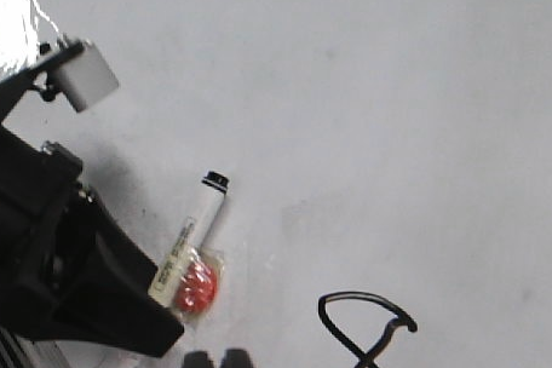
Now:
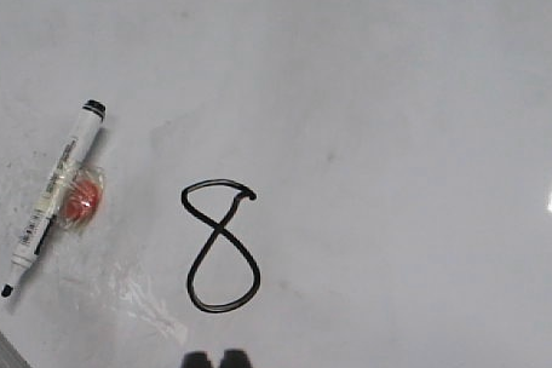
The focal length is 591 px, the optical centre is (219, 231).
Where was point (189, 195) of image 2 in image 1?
[328, 306]
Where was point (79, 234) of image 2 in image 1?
[193, 326]
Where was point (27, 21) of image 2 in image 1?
[135, 37]
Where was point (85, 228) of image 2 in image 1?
[200, 320]
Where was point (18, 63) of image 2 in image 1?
[126, 92]
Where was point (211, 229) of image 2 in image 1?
[355, 358]
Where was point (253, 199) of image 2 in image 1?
[413, 331]
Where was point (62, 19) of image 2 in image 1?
[176, 41]
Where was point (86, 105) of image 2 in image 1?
[207, 179]
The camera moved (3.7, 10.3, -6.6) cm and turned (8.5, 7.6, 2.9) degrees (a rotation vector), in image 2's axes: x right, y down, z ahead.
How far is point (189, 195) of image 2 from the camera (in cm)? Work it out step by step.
Match in image 1: (328, 306)
Lens distortion: small
With the camera's turn undone = (328, 306) rotated by (-8.5, -7.6, -2.9) degrees = (256, 392)
Shift in y = 392 − 195 = 197 px
Pixels from centre = 392 − 231 = 161 px
Depth = (focal length × move down − pixels from centre × move ahead) / shift = (591 × 10.3 − 161 × (-6.6)) / 197 = (6087.3 − (-1062.6)) / 197 = 7149.9 / 197 = 36.3 cm
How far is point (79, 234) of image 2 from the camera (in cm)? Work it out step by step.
Match in image 1: (193, 326)
Lens distortion: small
With the camera's turn undone = (193, 326) rotated by (-8.5, -7.6, -2.9) degrees = (118, 424)
Shift in y = 424 − 234 = 190 px
Pixels from centre = 424 − 231 = 193 px
Depth = (focal length × move down − pixels from centre × move ahead) / shift = (591 × 10.3 − 193 × (-6.6)) / 190 = (6087.3 − (-1273.8)) / 190 = 7361.1 / 190 = 38.7 cm
